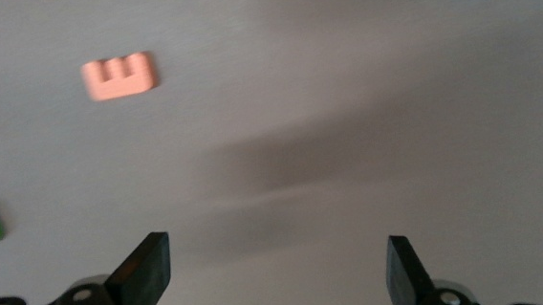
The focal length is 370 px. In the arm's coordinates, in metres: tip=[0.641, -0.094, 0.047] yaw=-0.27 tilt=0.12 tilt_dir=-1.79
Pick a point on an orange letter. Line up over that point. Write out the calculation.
Orange letter: at (120, 76)
Going straight down, the gripper lands at: (283, 201)
Error right in the image ≈ -0.082 m
Error up in the image ≈ 0.076 m
Image right, in the arm's axes = (cos(yaw), sin(yaw)) = (cos(-0.27), sin(-0.27)) = (0.964, -0.267)
Image up, in the arm's axes = (-sin(yaw), cos(yaw)) = (0.267, 0.964)
Move = error right × image right + error up × image up = -0.082 × (0.964, -0.267) + 0.076 × (0.267, 0.964) = (-0.059, 0.095) m
Target = tip + move = (0.641, -0.094) + (-0.059, 0.095) = (0.582, 0.001) m
Distance to move = √((-0.059)² + 0.095²) = 0.112 m
Already lined up (within 0.02 m)? 0.112 ≥ 0.02, so no
